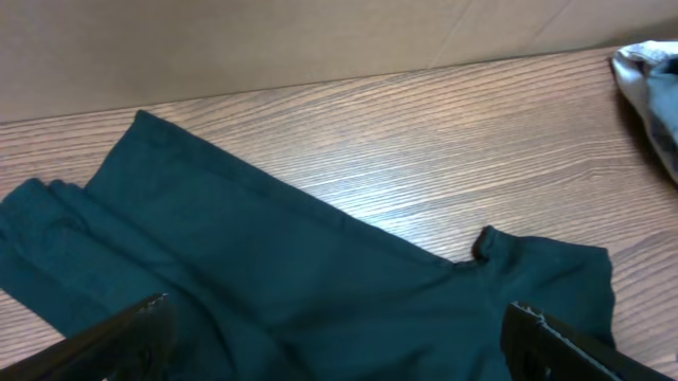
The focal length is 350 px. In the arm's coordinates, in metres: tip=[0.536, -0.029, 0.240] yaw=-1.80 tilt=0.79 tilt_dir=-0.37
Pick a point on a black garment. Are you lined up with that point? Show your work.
Black garment: pixel (316, 301)
Where the gripper would land if lowered vertically: (302, 308)
Error right in the picture ≈ 0.013 m
Error up in the picture ≈ 0.007 m
Picture right, in the arm's axes = (cos(yaw), sin(yaw)) = (cos(-1.80), sin(-1.80)) = (-0.227, -0.974)
Picture up, in the arm's axes = (-sin(yaw), cos(yaw)) = (0.974, -0.227)
Move = error right × picture right + error up × picture up = 0.013 × (-0.227, -0.974) + 0.007 × (0.974, -0.227) = (0.004, -0.014) m
New position = tip + move = (0.536, -0.029) + (0.004, -0.014) = (0.540, -0.043) m
Length of the move = √(0.004² + (-0.014)²) = 0.015 m
Lined up (within 0.02 m)? 0.015 < 0.02, so yes
